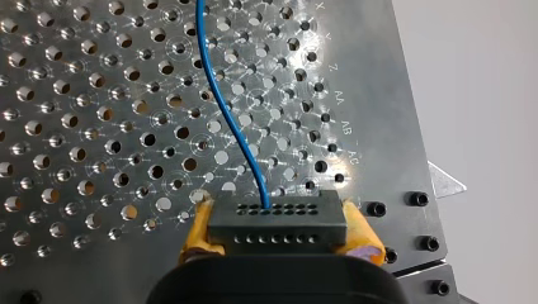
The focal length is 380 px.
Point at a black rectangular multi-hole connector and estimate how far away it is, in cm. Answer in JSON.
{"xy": [300, 227], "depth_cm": 11.3}
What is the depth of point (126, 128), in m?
0.229
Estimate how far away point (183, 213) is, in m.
0.232
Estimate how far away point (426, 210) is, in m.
0.255
